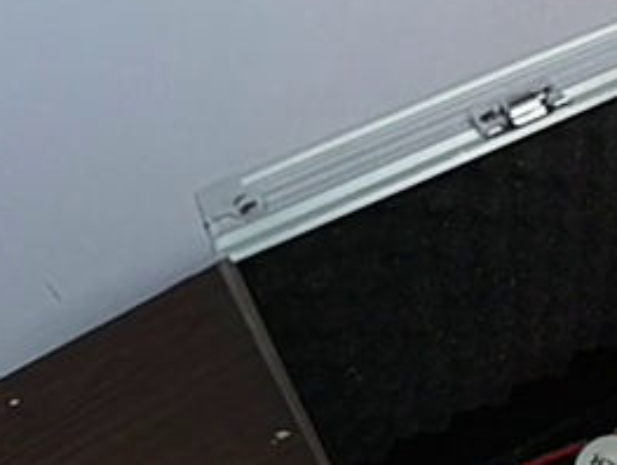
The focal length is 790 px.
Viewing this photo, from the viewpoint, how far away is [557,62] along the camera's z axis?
24.6cm

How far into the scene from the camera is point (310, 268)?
24.8 cm

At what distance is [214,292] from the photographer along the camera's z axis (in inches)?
22.83

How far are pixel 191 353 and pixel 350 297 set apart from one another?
293 millimetres

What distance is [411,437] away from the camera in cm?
37.0

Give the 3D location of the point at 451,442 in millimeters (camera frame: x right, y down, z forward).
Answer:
(72, 104, 380)

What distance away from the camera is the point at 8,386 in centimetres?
55.9

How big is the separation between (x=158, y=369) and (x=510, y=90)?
36.5 centimetres

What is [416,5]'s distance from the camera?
1.930 ft

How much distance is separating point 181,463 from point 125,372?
9.9 cm

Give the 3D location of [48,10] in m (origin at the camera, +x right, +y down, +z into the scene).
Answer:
(-0.164, -0.140, 0.467)

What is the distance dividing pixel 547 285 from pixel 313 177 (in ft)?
0.420

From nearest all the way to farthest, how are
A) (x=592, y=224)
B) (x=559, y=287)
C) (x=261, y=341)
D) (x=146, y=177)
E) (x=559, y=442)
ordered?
(x=261, y=341), (x=592, y=224), (x=559, y=287), (x=559, y=442), (x=146, y=177)

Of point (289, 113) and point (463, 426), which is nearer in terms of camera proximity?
point (463, 426)

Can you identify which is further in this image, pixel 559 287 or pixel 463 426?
pixel 463 426

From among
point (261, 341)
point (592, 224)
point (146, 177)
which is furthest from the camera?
point (146, 177)

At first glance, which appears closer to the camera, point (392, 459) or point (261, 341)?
point (261, 341)

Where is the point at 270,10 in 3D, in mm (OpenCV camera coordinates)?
(-26, -155, 537)

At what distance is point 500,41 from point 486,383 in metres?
0.371

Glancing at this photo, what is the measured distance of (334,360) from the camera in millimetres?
291

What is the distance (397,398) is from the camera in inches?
13.16

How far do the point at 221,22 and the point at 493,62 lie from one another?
25.1 cm

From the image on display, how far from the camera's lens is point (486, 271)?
0.288 meters
